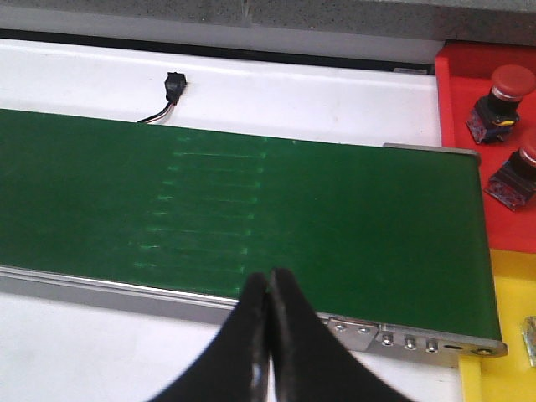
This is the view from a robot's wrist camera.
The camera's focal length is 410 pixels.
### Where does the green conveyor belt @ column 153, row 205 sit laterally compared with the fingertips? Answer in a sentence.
The left-right offset of the green conveyor belt @ column 153, row 205 with respect to the end effector is 9.3 cm left.

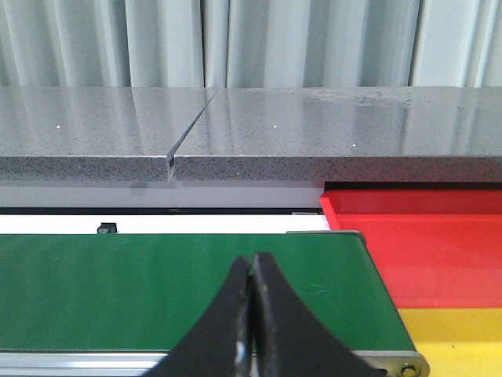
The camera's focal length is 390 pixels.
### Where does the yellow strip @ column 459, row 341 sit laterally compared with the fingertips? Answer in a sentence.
The left-right offset of the yellow strip @ column 459, row 341 with respect to the end effector is 18.1 cm right.

